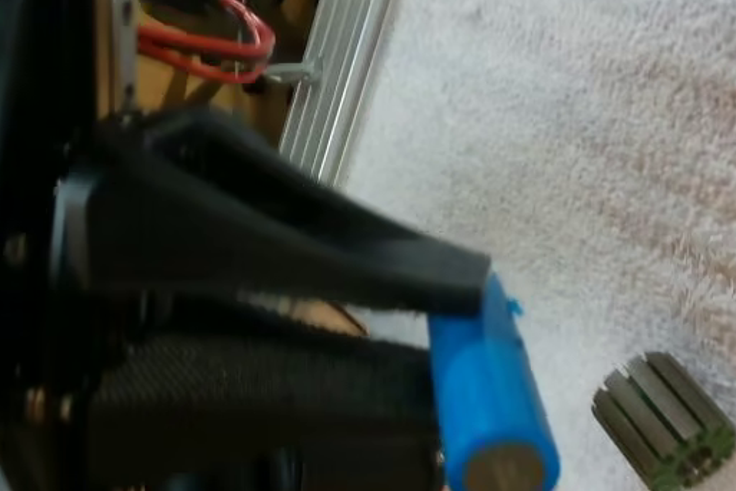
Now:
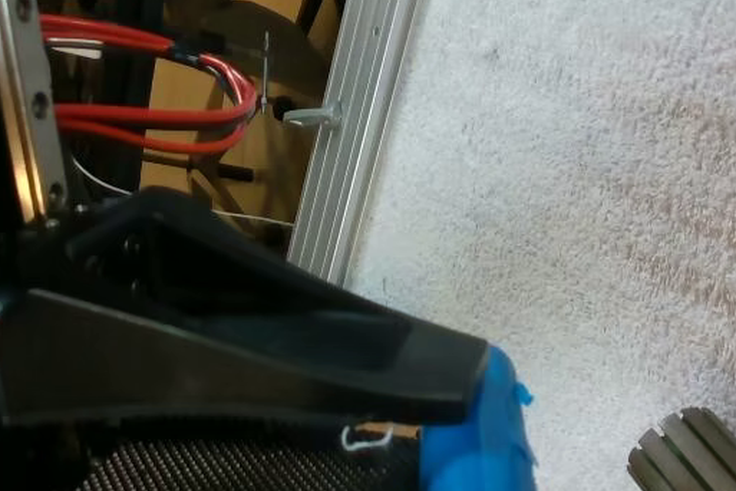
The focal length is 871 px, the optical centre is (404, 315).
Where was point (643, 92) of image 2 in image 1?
[622, 54]
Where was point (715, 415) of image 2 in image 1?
[676, 361]
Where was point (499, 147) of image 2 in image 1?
[479, 106]
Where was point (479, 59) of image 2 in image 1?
[463, 20]
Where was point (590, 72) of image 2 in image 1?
[571, 34]
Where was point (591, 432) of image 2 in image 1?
[556, 381]
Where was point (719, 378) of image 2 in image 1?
[681, 328]
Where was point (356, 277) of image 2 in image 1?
hidden
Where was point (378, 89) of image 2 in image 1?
[359, 47]
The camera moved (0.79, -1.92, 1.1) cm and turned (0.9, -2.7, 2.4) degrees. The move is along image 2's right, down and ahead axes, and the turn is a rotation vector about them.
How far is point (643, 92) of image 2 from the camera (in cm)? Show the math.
In image 1: (622, 54)
Lens distortion: small
Corrected for the turn = (622, 54) rotated by (-0.9, 2.7, -2.4) degrees = (654, 56)
Disparity in y = 56 − 92 = -36 px
Pixels from centre = 56 − 315 = -259 px
Depth = (focal length × move down − pixels from centre × move ahead) ÷ disparity = (871 × (-1.92) − (-259) × 1.1) ÷ (-36) = (-1672.32 − (-284.9)) ÷ (-36) = -1387.42 ÷ (-36) = 38.5 cm
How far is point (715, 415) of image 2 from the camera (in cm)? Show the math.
In image 1: (676, 361)
Lens distortion: small
Corrected for the turn = (676, 361) rotated by (-0.9, 2.7, -2.4) degrees = (724, 363)
Disparity in y = 363 − 415 = -52 px
Pixels from centre = 363 − 315 = 48 px
Depth = (focal length × move down − pixels from centre × move ahead) ÷ disparity = (871 × (-1.92) − 48 × 1.1) ÷ (-52) = (-1672.32 − 52.8) ÷ (-52) = -1725.12 ÷ (-52) = 33.2 cm
